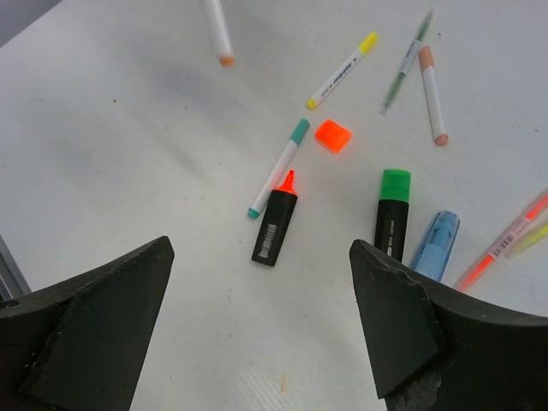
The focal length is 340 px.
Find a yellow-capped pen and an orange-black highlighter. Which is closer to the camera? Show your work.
Yellow-capped pen: at (362, 50), depth ≈ 39.0 cm
Orange-black highlighter: at (282, 200), depth ≈ 32.9 cm
Depths: 32.9 < 39.0
Closer to the camera: orange-black highlighter
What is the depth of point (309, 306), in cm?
30.6
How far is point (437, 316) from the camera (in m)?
0.07
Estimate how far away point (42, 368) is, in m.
0.07
